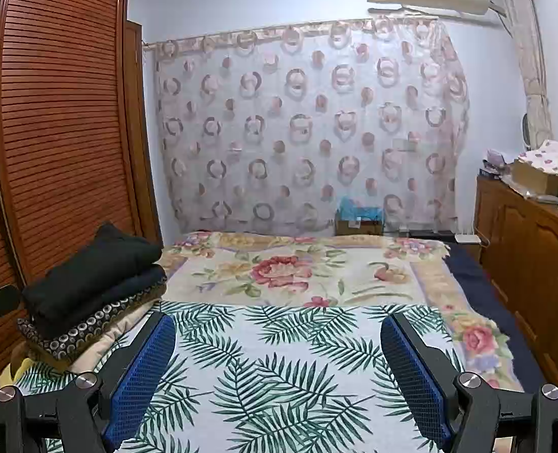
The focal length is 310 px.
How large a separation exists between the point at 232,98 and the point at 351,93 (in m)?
0.847

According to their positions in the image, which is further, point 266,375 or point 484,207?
point 484,207

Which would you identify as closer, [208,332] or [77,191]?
[208,332]

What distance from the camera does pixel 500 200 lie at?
1.658m

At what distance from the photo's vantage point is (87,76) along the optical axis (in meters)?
1.045

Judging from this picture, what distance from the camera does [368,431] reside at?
0.319 metres

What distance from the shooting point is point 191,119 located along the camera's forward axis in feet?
7.401

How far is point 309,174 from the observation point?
225.0cm

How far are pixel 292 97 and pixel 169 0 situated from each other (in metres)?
1.358

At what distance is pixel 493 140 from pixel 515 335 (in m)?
1.693

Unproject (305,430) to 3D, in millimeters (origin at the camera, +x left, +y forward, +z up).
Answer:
(-33, 331, -247)

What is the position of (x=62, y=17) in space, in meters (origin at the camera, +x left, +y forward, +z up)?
(0.828, 0.820, 0.816)

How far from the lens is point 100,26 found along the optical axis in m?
1.059

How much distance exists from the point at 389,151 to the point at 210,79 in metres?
1.383

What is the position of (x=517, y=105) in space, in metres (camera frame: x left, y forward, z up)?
(-1.761, 1.747, 0.911)

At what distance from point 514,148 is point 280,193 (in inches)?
71.68

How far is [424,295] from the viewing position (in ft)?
3.487

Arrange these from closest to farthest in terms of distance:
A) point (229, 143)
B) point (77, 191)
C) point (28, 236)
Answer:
1. point (28, 236)
2. point (77, 191)
3. point (229, 143)

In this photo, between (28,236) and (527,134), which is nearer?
(28,236)

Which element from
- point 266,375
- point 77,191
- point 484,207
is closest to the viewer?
point 266,375

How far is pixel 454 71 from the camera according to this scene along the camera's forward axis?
71.38 inches

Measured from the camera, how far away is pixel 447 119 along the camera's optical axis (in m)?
1.921

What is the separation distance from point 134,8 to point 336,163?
6.790 feet
